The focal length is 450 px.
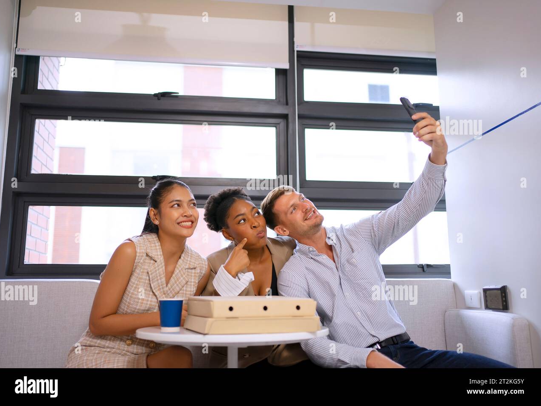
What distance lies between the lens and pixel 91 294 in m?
2.18

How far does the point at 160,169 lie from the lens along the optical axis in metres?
2.86

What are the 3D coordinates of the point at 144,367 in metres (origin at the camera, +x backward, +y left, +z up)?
(-1.70, 0.47, -0.62)

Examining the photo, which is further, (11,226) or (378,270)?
(11,226)

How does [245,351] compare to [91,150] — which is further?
[91,150]

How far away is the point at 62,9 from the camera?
9.29 ft

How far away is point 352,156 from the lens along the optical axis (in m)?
3.08

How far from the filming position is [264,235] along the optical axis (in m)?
2.01

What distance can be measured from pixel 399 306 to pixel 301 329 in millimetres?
1259

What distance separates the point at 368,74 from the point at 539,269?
1782mm

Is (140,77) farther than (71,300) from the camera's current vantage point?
Yes

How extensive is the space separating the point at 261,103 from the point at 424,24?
131 centimetres

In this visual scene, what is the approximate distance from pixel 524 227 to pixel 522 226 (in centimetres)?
2

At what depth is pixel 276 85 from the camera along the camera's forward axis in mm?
3039

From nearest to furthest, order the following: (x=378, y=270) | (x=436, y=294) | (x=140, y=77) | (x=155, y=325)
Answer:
1. (x=155, y=325)
2. (x=378, y=270)
3. (x=436, y=294)
4. (x=140, y=77)

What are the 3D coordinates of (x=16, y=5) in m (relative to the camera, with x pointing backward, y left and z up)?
(-2.79, 1.57, 1.22)

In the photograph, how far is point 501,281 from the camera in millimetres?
2171

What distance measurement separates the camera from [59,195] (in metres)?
2.74

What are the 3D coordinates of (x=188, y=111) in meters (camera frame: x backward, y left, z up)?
(-2.90, 0.53, 0.59)

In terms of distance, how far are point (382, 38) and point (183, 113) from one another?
4.76 ft

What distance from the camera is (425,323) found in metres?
2.42

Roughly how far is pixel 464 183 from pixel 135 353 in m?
1.88

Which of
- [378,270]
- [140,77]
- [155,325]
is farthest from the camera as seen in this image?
[140,77]
